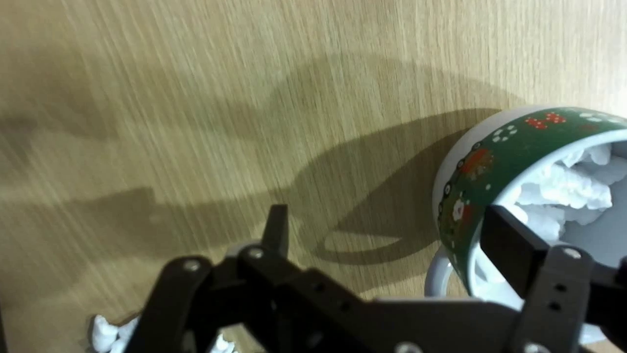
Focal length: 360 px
As for the surface at (520, 223) and the surface at (24, 313), the farther away is the surface at (24, 313).
In this image, the depth of the surface at (451, 173) is roughly 19 cm.
The range from the camera to the surface at (395, 251) is 27 cm.
Between the surface at (72, 141) and the surface at (486, 239), the greater distance from the camera belongs to the surface at (72, 141).
In the real scene, the surface at (520, 223) and the surface at (451, 173) are separated by 6 cm, point to point.
The photo places the surface at (28, 58) at a depth of 20 cm.
Straight-line distance, the surface at (28, 58) to the surface at (486, 239): 26 cm.
